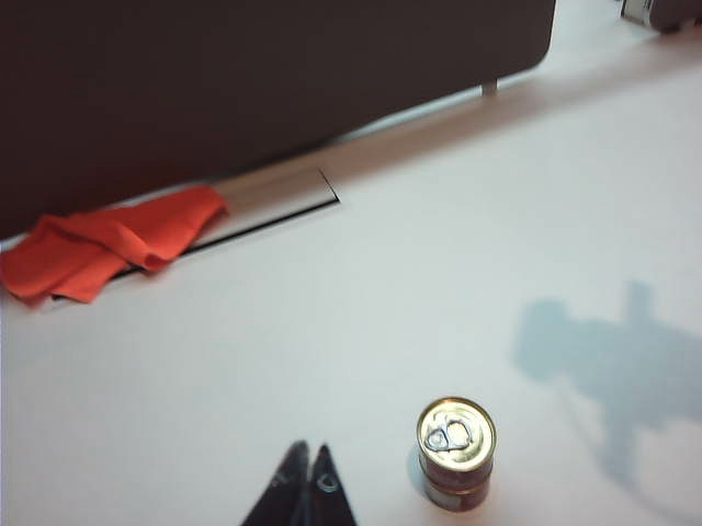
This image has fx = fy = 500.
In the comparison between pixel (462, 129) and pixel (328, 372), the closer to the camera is pixel (328, 372).
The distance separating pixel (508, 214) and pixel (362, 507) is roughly 37.5 centimeters.
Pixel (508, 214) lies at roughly 60.2 centimeters from the camera.
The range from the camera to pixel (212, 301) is 56.0 centimeters.
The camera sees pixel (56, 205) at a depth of 65.3 centimeters.
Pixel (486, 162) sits 68.2 centimeters from the camera.
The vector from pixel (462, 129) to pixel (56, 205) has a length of 57.1 centimeters.
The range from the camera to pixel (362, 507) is 38.5 centimeters.
